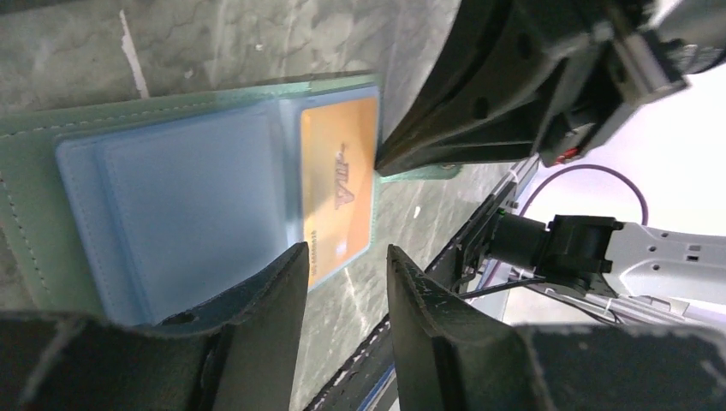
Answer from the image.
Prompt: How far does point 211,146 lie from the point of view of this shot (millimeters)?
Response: 121 millimeters

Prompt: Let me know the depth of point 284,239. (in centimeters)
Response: 16.1 centimeters

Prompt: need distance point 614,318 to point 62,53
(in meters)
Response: 0.855 meters

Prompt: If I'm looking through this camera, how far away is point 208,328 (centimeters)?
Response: 6.7 centimeters

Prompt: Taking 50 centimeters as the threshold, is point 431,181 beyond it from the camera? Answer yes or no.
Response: no

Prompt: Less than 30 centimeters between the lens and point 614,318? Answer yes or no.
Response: no

